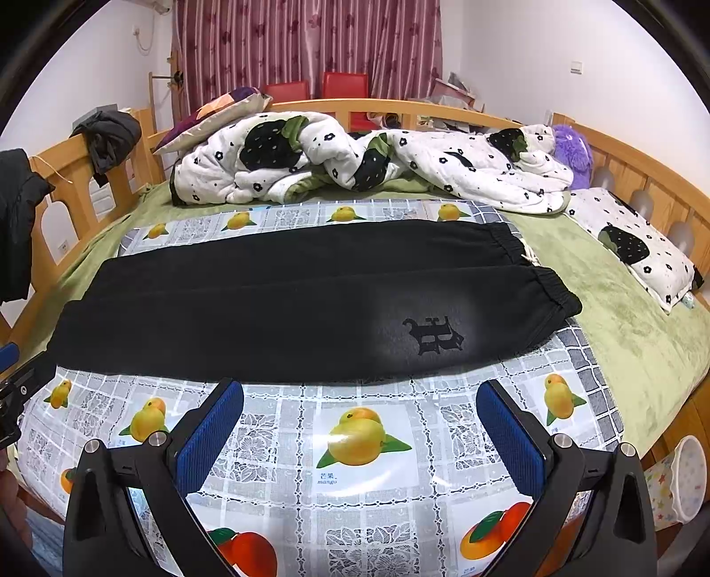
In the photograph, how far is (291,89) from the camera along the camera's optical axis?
1.62 meters

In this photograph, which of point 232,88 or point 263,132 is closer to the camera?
point 263,132

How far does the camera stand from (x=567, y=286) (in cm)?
42.9

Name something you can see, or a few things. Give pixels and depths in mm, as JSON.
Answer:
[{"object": "drawstring", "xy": [528, 258], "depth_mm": 423}, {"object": "logo", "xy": [433, 335], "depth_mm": 318}]

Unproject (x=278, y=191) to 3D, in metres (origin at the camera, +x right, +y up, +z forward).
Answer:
(-0.202, 0.277, 0.621)

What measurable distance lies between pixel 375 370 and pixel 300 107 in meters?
0.99

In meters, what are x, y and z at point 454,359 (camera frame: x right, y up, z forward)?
(0.108, -0.066, 0.299)

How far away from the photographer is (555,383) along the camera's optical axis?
0.27 metres

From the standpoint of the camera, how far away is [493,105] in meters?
1.49

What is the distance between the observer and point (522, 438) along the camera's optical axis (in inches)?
2.66

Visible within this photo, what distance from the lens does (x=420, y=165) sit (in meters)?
0.68

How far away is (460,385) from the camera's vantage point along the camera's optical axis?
0.29 meters

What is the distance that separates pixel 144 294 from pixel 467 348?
0.48m

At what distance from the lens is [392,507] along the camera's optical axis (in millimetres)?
187

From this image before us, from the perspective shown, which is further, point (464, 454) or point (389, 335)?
point (389, 335)

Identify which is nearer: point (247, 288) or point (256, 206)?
point (247, 288)

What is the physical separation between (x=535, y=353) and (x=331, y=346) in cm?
27.0

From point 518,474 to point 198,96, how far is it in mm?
2725
